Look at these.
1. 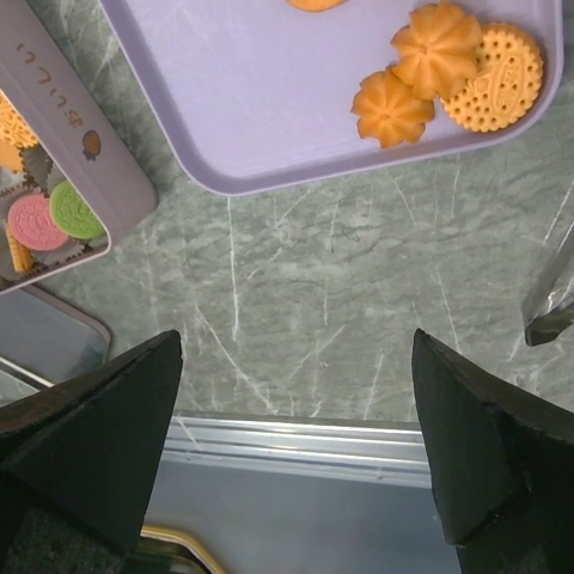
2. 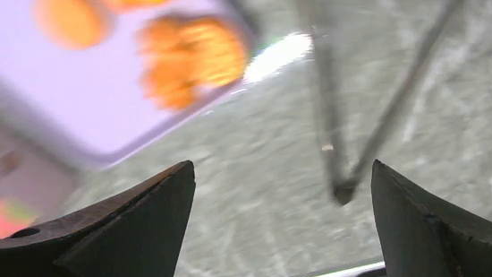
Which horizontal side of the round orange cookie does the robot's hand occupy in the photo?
right
